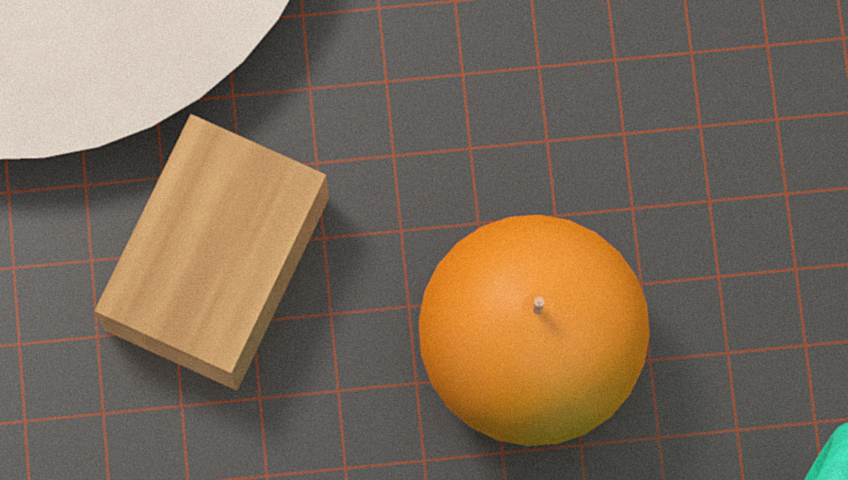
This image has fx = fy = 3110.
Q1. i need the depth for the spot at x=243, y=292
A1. 0.81 m

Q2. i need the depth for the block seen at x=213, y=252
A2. 0.82 m

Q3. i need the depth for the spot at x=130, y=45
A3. 0.85 m

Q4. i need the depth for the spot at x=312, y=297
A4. 0.84 m

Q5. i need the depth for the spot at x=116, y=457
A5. 0.83 m

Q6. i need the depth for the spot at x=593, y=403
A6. 0.79 m

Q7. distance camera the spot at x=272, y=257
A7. 0.82 m

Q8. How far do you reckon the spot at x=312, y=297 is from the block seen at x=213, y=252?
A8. 0.04 m

